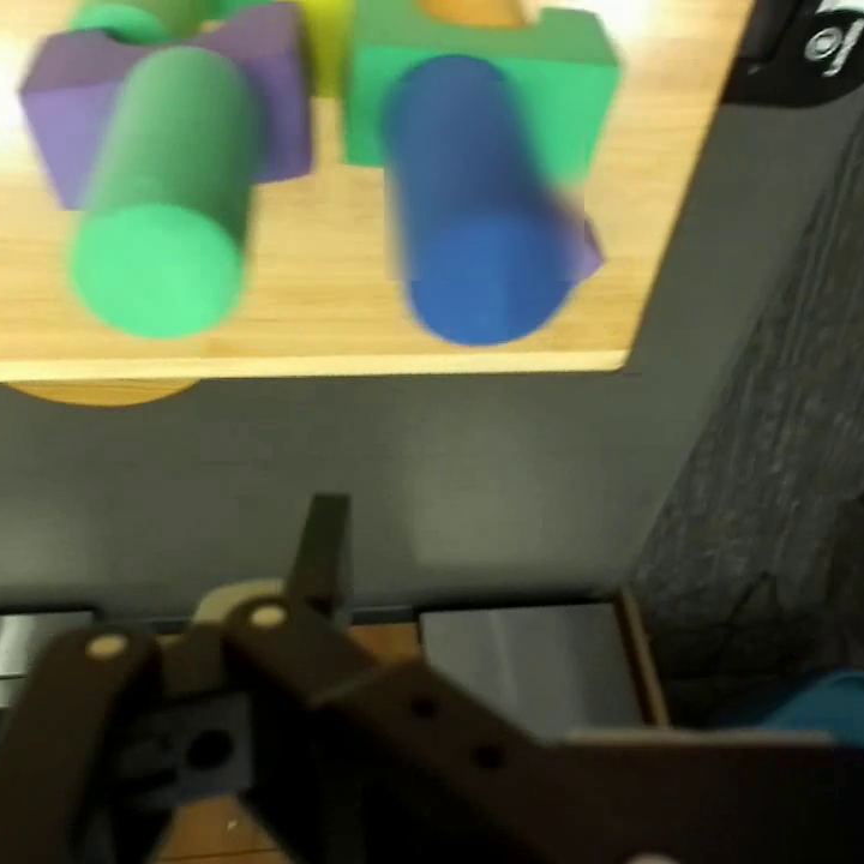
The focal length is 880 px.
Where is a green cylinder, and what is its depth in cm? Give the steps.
Pixel: (156, 265)
Opposite edges: (91, 176), (249, 208)
Apparent size = √((249 - 91)² + (208 - 176)²) = 161 px
Real size ≈ 3.3 cm
Depth = focal length × real size / apparent size = 880 × 3.3 / 161 = 18.0 cm
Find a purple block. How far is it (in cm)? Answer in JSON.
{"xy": [81, 67], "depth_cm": 24.0}
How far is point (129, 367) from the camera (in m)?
0.556
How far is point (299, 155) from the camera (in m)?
0.248
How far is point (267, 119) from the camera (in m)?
0.238
